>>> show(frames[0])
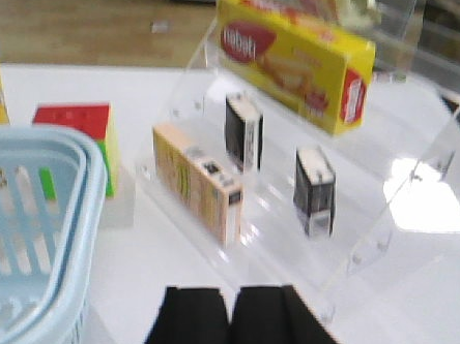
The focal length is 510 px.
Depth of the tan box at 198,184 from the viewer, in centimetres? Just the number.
55.3
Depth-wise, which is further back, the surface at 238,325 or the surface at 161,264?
surface at 161,264
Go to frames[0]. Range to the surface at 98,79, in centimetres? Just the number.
87.9
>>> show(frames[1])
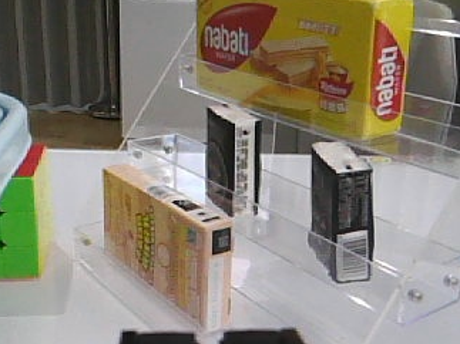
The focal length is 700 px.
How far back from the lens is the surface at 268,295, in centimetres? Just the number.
56.4
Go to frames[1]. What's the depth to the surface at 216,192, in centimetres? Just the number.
53.5
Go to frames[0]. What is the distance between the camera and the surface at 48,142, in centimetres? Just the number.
41.0
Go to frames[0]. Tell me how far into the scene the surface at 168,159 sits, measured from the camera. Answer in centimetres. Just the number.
59.9
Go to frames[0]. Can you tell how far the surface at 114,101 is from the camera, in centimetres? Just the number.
81.7
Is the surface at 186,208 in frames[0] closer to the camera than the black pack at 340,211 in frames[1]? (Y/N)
N
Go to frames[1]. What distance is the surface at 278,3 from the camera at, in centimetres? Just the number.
50.8
